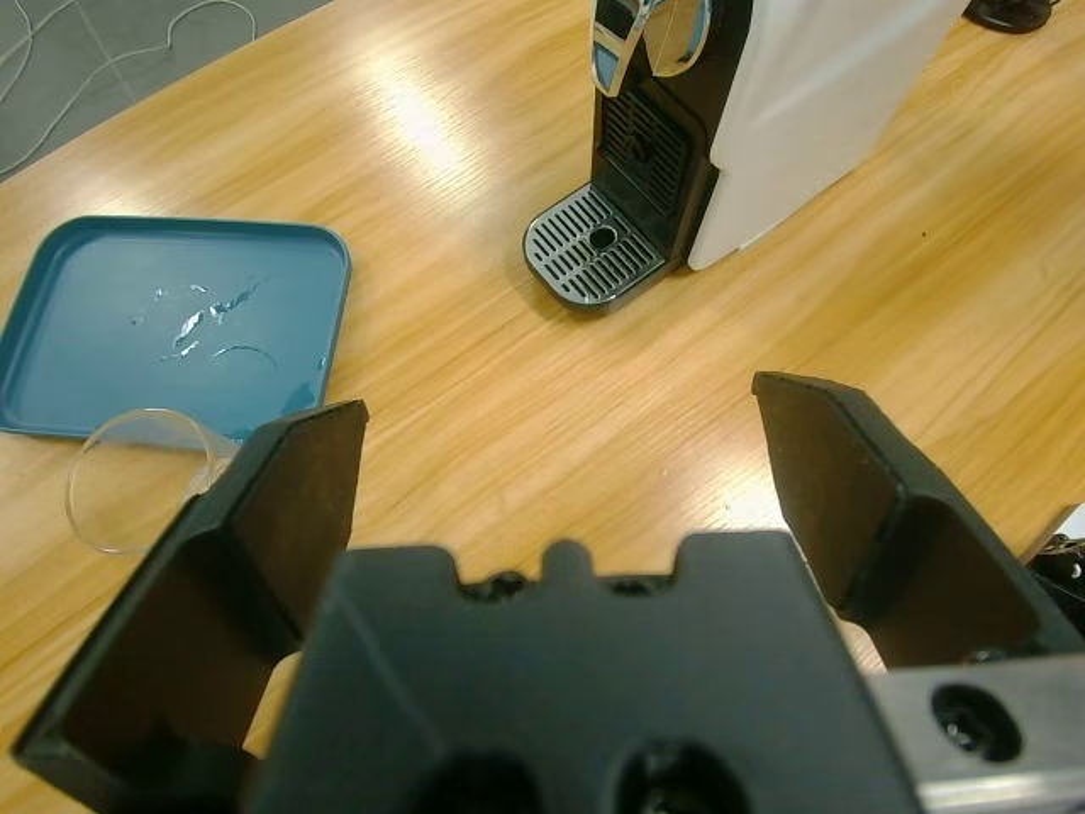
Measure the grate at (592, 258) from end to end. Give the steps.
Real span ≈ 8.1 cm
Edge pixels: (546, 211), (625, 291)
Span in the image = sqrt((625 - 546)^2 + (291 - 211)^2) = 112 px
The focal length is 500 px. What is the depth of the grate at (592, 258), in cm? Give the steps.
Depth = focal length * real span / span in the image = 500 * 8.1 / 112 = 36.2 cm
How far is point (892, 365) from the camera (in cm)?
34.3
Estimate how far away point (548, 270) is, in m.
0.340
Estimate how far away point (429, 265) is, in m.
0.369
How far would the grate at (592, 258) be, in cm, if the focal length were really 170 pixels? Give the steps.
Depth = focal length * real span / span in the image = 170 * 8.1 / 112 = 12.3 cm
